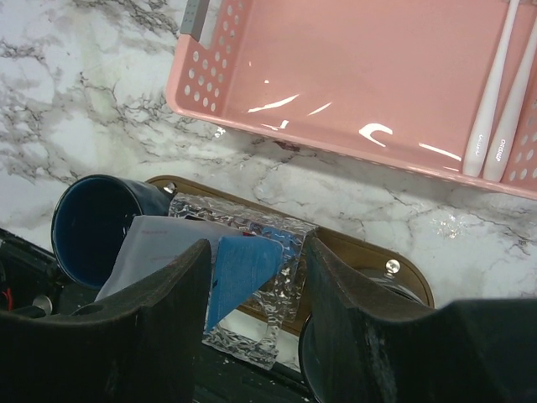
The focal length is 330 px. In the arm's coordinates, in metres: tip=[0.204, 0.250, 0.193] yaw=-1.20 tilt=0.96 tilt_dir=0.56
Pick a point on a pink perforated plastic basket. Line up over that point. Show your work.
Pink perforated plastic basket: at (375, 81)
Going straight down, the gripper lands at: (291, 240)
Offset right in the image ≈ 0.061 m
Offset up in the image ≈ 0.143 m
Image right, in the arm's axes = (cos(yaw), sin(yaw)) = (cos(-1.20), sin(-1.20)) = (0.362, -0.932)
Image up, in the arm's axes = (-sin(yaw), cos(yaw)) = (0.932, 0.362)
Move = offset right × image right + offset up × image up = 0.061 × (0.362, -0.932) + 0.143 × (0.932, 0.362) = (0.155, -0.005) m
New position = tip + move = (0.204, 0.250) + (0.155, -0.005) = (0.359, 0.245) m
Distance to move = √(0.155² + (-0.005)²) = 0.155 m
Lined up to begin with (within 0.02 m)? 0.155 ≥ 0.02, so no
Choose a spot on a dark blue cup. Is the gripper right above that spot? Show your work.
Dark blue cup: at (96, 210)
Going straight down, the gripper lands at: (291, 240)
Offset right in the image ≈ -0.182 m
Offset up in the image ≈ 0.026 m
Image right, in the arm's axes = (cos(yaw), sin(yaw)) = (cos(-1.20), sin(-1.20)) = (0.362, -0.932)
Image up, in the arm's axes = (-sin(yaw), cos(yaw)) = (0.932, 0.362)
Move = offset right × image right + offset up × image up = -0.182 × (0.362, -0.932) + 0.026 × (0.932, 0.362) = (-0.042, 0.179) m
New position = tip + move = (0.204, 0.250) + (-0.042, 0.179) = (0.162, 0.429) m
Distance to move = √((-0.042)² + 0.179²) = 0.184 m
Lined up (within 0.02 m)? 0.184 ≥ 0.02, so no
